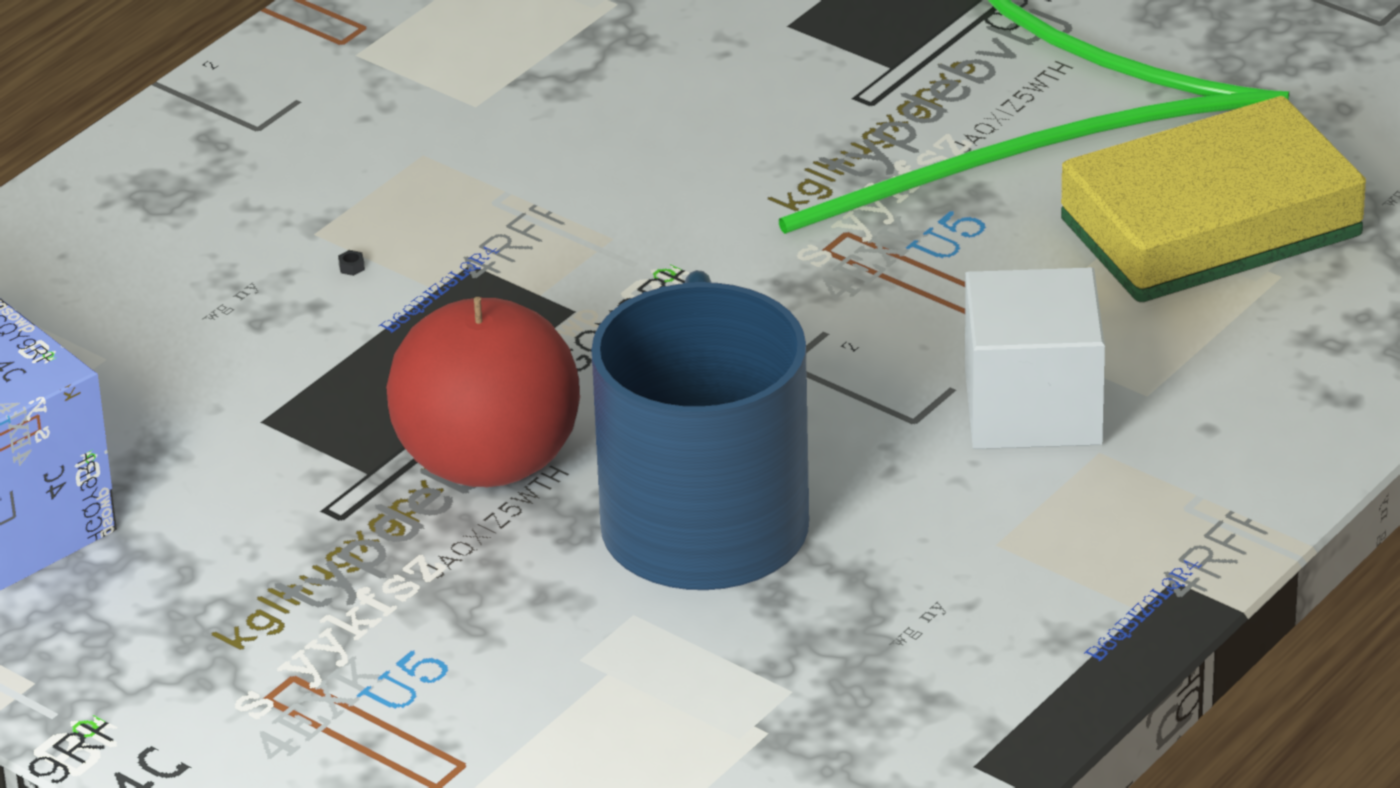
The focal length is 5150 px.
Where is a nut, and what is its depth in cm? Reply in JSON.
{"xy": [351, 262], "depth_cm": 201.4}
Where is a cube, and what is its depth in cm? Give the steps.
Location: (1034, 358)
Opposite edges: (1032, 270), (1037, 446)
Apparent size = sqrt((1037 - 1032)^2 + (446 - 270)^2) = 176 px
True size ≈ 6.6 cm
Distance = focal length * true size / apparent size = 5150 * 6.6 / 176 = 193.1 cm
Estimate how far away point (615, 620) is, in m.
1.840
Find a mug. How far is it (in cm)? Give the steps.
Location: (701, 434)
Opposite edges: (695, 270), (708, 589)
Apparent size = sqrt((708 - 695)^2 + (589 - 270)^2) = 319 px
True size ≈ 11.9 cm
Distance = focal length * true size / apparent size = 5150 * 11.9 / 319 = 192.1 cm
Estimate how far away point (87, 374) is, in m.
1.841
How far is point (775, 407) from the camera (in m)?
1.815
